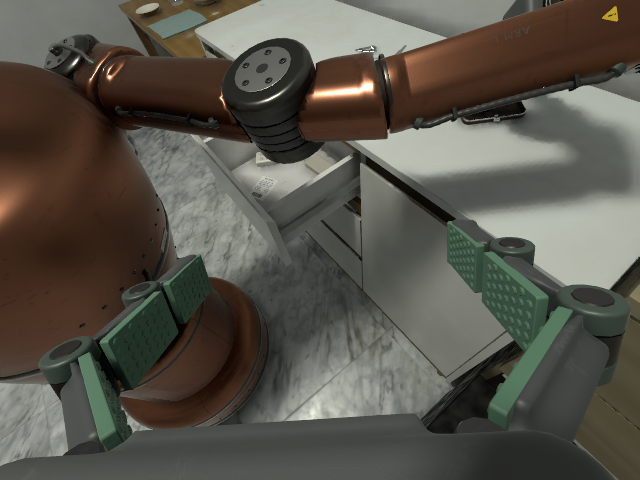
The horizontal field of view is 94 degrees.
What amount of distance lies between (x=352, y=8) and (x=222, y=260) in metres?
1.10

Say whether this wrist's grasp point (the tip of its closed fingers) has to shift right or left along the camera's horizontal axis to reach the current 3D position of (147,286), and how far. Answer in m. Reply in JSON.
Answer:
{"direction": "left", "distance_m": 0.082}

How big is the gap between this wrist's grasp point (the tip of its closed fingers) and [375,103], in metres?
0.18

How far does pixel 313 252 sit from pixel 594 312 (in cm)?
129.7

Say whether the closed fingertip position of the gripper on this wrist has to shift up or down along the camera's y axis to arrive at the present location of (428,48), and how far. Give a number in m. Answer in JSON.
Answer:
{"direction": "up", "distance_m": 0.182}

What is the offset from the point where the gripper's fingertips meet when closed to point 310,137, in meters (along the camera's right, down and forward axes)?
(-0.011, -0.122, 0.154)

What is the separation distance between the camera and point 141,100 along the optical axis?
1.249ft

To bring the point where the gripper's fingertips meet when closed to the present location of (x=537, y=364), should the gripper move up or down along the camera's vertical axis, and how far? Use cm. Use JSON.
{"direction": "down", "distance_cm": 1.8}

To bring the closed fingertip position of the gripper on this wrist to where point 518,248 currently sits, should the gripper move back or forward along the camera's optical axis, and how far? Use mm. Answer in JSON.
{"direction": "back", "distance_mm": 53}

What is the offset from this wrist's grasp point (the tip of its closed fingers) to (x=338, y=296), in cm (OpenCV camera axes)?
(7.6, 22.5, 106.6)

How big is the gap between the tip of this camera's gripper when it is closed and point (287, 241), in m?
0.51

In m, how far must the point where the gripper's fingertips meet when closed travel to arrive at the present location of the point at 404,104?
0.19

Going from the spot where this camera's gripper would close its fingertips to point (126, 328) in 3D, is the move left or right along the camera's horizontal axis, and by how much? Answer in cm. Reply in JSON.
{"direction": "left", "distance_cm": 7.5}

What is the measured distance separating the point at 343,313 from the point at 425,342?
38.4 cm

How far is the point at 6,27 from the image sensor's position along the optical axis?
144.5cm

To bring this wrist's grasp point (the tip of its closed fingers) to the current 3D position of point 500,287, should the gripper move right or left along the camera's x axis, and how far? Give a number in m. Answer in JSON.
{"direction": "right", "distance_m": 0.066}

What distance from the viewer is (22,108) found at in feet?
1.16

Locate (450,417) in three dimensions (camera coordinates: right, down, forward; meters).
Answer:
(0.293, 0.399, 0.668)

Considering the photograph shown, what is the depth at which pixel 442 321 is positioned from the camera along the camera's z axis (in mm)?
700

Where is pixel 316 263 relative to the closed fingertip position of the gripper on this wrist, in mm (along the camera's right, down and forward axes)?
(-17, 96, 1167)
